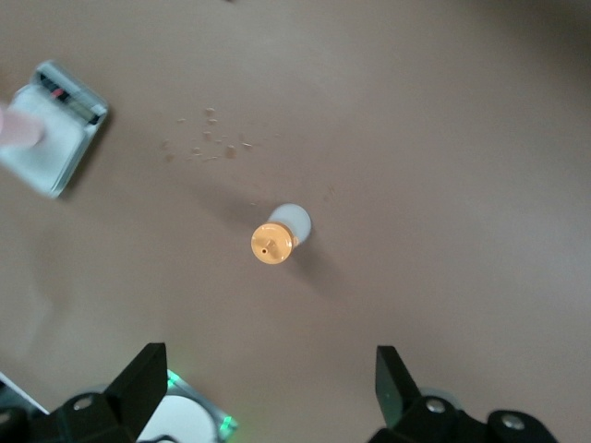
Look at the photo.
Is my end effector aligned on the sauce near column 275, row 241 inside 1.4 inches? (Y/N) Y
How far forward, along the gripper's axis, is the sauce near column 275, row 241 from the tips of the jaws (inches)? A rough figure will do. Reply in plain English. The axial distance from the jaws to the sauce near column 275, row 241 is 11 inches.
